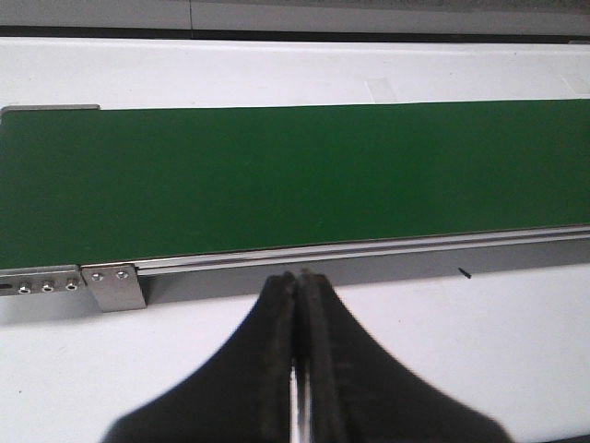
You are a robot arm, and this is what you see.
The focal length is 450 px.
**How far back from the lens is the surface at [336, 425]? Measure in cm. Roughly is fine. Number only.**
7

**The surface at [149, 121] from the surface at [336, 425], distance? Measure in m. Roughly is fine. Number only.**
0.36

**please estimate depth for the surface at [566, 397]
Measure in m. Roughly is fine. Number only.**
0.36

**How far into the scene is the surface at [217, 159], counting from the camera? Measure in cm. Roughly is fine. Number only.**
37

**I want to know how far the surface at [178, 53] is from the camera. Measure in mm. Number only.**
555

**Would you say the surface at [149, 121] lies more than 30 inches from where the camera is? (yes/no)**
no

